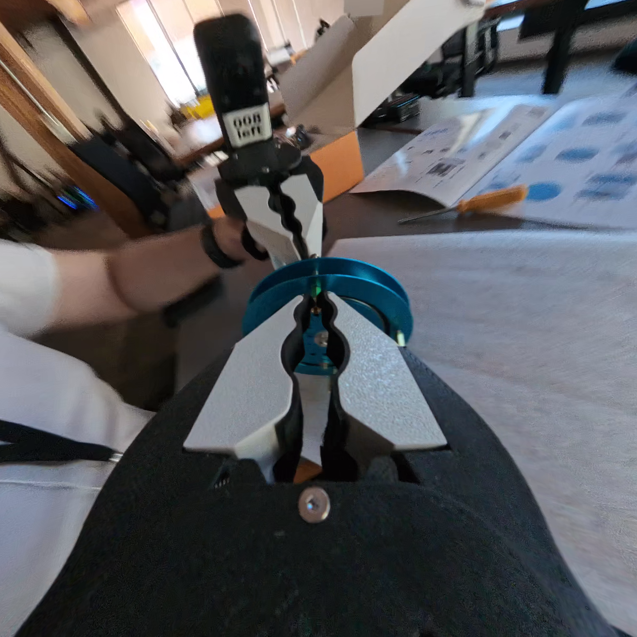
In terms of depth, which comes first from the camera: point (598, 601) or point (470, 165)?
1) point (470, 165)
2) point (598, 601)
2
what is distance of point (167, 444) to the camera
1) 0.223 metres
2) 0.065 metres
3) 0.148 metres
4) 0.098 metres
2
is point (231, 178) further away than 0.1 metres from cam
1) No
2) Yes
2
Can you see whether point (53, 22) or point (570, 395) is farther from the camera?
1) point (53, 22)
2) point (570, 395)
1
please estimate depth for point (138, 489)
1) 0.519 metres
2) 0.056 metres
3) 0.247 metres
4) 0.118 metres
2
